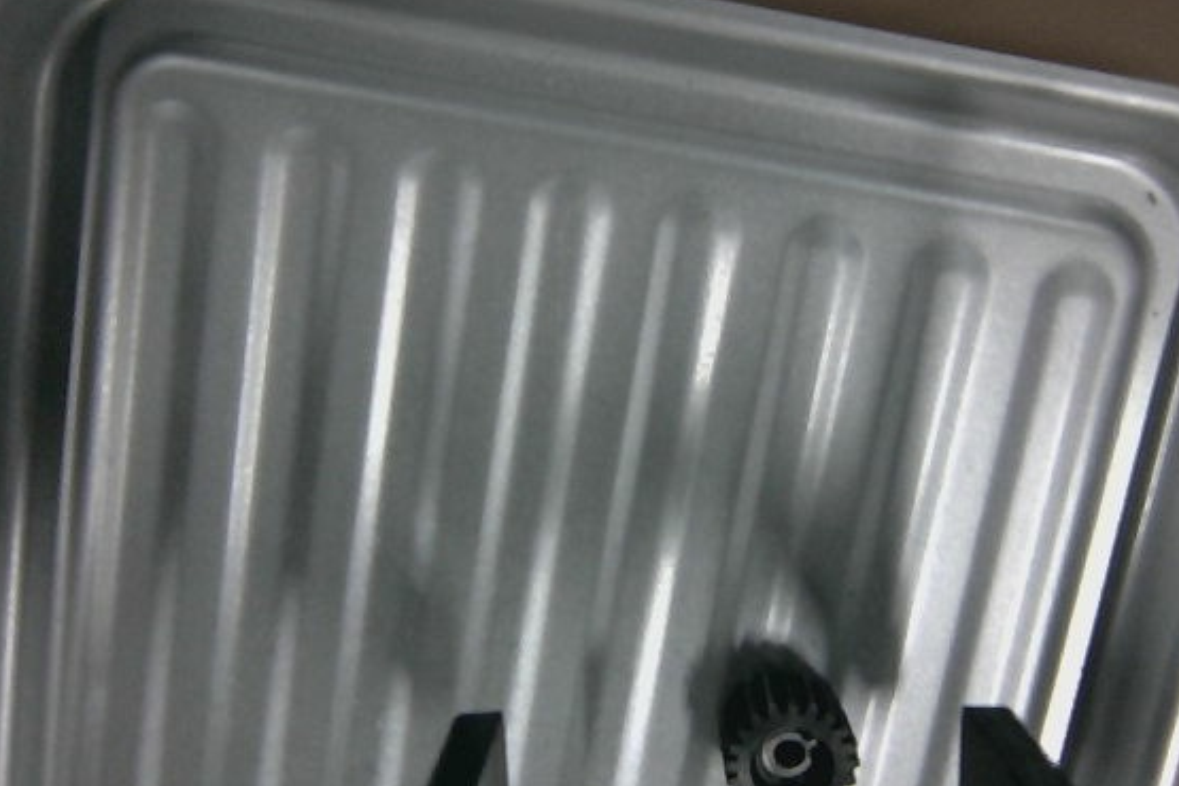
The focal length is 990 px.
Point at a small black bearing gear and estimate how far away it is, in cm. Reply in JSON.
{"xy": [791, 757], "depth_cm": 15.6}
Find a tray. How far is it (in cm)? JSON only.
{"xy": [479, 332], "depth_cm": 15.4}
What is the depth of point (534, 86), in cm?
14.8
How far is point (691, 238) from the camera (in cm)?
15.2
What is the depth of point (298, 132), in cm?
14.9
